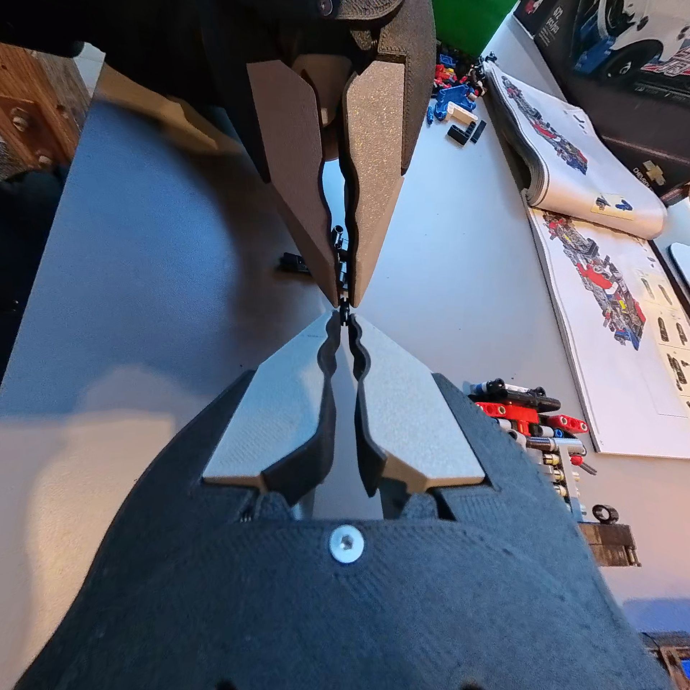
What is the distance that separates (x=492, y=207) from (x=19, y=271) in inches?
14.53

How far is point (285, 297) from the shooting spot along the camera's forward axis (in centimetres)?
18.5

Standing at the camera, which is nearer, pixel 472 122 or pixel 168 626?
pixel 168 626

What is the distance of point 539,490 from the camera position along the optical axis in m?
0.062

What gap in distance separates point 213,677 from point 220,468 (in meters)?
0.035

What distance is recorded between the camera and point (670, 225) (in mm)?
416

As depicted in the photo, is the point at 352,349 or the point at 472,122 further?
the point at 472,122

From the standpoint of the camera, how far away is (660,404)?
25.6cm

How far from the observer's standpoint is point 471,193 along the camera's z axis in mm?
291

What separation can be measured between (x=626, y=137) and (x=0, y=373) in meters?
0.720

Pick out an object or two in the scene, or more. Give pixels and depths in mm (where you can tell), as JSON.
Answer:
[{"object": "small black pin", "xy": [344, 310]}, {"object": "table", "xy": [448, 261], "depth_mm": 244}, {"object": "open instruction booklet", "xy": [616, 317], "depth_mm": 283}]

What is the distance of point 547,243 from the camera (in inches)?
11.41

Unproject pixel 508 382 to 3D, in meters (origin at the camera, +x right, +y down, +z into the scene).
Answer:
(0.122, 0.028, 0.216)

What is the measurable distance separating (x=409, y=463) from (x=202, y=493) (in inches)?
1.80

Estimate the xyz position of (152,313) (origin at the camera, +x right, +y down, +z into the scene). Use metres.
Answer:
(-0.104, -0.017, 0.157)

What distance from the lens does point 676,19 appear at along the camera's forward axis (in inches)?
14.57

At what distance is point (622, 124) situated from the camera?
0.428 meters

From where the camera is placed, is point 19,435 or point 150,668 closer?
point 150,668
